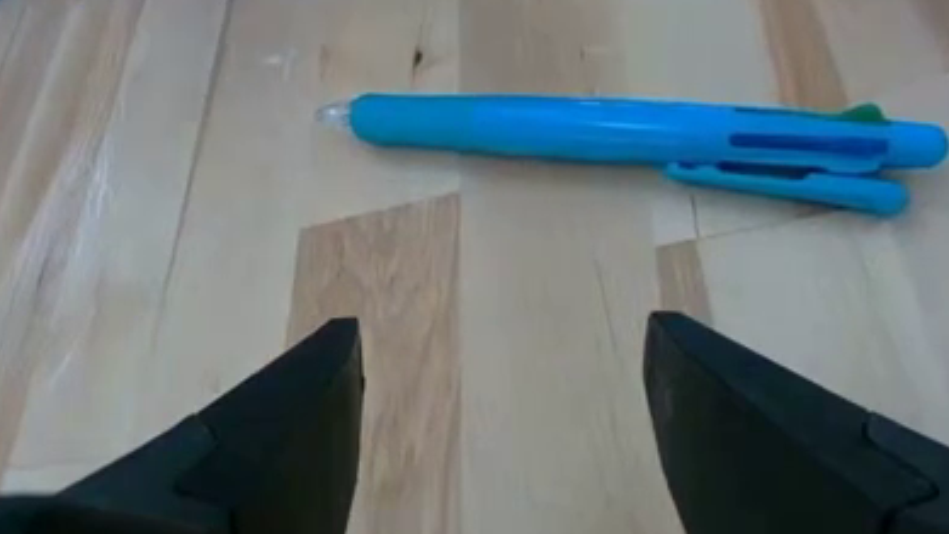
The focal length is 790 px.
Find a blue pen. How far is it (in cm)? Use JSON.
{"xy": [632, 137], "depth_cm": 16.7}
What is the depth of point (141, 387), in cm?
20.4
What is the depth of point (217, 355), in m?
0.199
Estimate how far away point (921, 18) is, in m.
0.165
